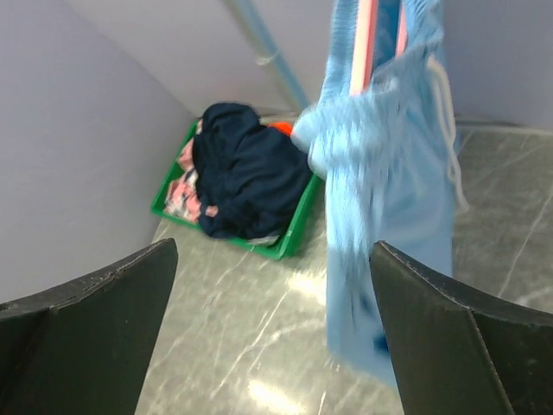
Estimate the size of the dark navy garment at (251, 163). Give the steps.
Actual span: about 25.5 cm
Edges: (251, 109), (251, 239)
Apparent span = 239 - 109 = 130 px
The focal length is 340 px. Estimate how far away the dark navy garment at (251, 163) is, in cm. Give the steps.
Depth = focal length * actual span / apparent span = 340 * 25.5 / 130 = 66.7 cm
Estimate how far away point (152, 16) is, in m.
0.614
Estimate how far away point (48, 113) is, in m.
0.624
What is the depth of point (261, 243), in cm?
64.3
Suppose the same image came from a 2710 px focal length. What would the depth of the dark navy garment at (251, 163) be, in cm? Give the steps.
Depth = focal length * actual span / apparent span = 2710 * 25.5 / 130 = 531.6 cm
